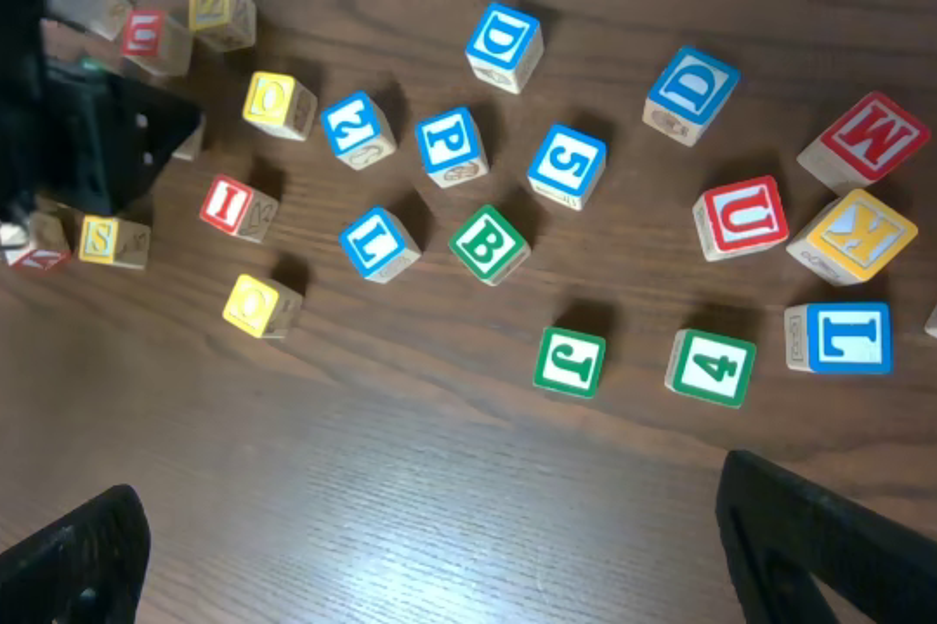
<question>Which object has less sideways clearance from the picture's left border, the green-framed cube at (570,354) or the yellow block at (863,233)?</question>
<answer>the green-framed cube</answer>
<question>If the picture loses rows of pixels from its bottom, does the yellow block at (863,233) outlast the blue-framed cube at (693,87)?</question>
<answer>no</answer>
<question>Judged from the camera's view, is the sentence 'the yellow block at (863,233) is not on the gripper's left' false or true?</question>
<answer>true</answer>
